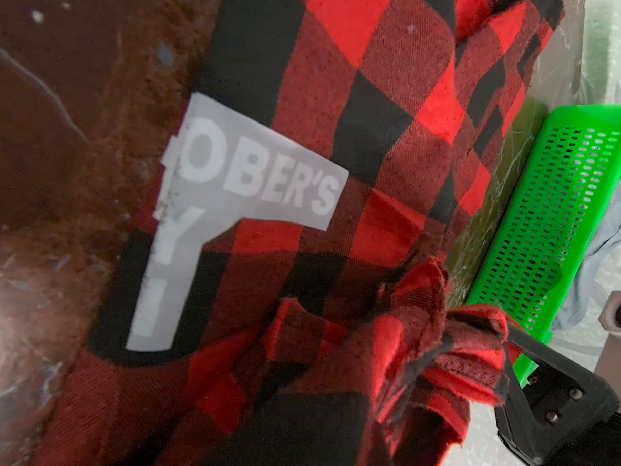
From the camera's point of view, how much farther is the spot at pixel (327, 151) than the spot at pixel (61, 333)?
2.5 cm.
Now find how far the spot at pixel (395, 68) is from the spot at pixel (327, 151).
4.3 cm.
Can you tell me which is farther away, the spot at pixel (395, 68) or the spot at pixel (225, 65)?
The spot at pixel (395, 68).
